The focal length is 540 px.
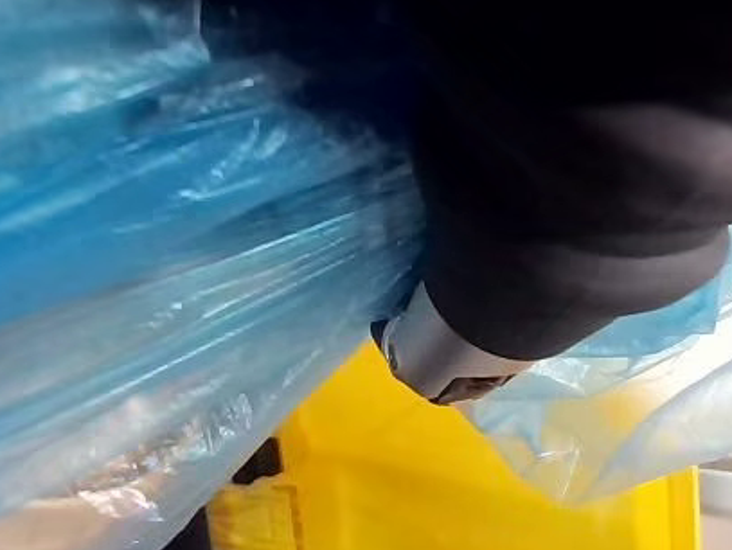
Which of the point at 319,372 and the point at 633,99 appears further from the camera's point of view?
the point at 319,372

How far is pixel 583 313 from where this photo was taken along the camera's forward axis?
82 mm

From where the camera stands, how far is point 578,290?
0.08 meters

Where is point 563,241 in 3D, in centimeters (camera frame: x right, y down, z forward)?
(2.9, -0.5, 7.5)

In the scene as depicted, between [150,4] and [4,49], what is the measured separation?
0.83 inches

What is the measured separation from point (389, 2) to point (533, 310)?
51 millimetres

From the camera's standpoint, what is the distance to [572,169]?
69mm

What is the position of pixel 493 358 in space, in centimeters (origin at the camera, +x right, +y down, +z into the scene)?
(2.1, 1.4, 8.8)

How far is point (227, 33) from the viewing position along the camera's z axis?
0.09 meters

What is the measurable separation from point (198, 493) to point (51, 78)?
0.255ft

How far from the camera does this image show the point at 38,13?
0.286 ft

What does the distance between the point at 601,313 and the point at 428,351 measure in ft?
0.10

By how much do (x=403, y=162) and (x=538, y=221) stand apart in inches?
1.11

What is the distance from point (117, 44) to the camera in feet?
0.30

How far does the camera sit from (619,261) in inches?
2.95

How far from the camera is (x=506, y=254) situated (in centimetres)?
8.1

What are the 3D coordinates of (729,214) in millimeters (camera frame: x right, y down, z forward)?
(49, -8, 68)

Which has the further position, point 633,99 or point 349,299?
point 349,299

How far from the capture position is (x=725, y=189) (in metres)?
0.06

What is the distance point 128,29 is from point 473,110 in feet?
0.18
